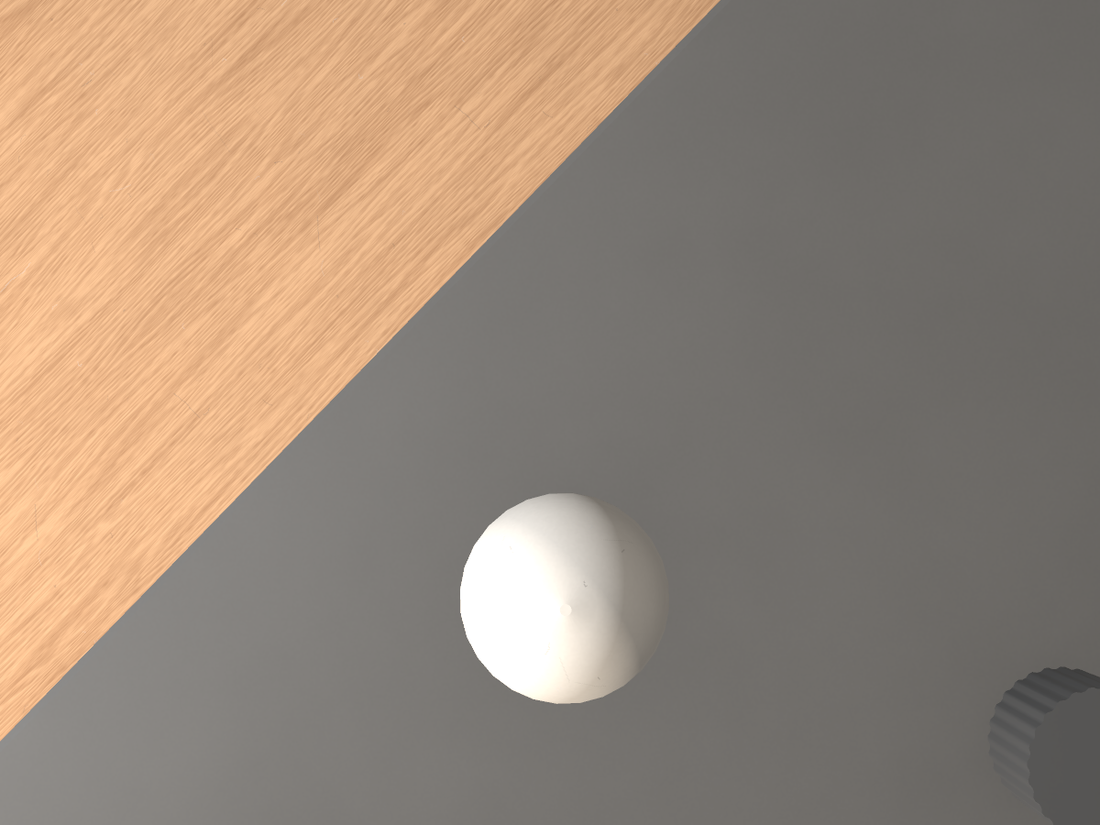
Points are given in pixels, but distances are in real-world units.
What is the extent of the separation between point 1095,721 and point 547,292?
0.145 meters

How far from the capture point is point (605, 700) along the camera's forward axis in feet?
0.929

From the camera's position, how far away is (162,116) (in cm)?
107.9

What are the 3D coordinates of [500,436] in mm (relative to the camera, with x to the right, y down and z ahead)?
(-11, 5, 285)

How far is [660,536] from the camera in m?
0.284

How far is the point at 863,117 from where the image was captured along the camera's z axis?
287 millimetres

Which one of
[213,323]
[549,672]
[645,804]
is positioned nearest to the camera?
[549,672]

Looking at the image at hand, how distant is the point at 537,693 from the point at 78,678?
0.352 feet

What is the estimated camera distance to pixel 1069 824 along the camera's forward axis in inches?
10.19

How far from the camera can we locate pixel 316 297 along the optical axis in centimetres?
107.4

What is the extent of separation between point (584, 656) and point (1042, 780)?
3.89 inches

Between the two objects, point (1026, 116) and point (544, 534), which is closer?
point (544, 534)

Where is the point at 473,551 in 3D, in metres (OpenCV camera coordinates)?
(-0.015, 0.028, 0.259)

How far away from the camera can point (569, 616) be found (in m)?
0.241

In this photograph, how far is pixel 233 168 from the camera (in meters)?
1.077

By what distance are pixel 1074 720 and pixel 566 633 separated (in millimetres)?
107

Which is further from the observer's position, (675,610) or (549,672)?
(675,610)

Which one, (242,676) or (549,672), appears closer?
(549,672)

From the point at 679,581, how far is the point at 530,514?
0.159 feet

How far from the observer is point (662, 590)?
0.254m

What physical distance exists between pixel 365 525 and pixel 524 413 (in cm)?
4.3

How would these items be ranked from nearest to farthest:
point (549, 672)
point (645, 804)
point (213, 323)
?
point (549, 672), point (645, 804), point (213, 323)

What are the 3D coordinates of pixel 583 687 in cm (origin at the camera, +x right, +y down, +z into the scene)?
(0.7, 5.3, 24.8)
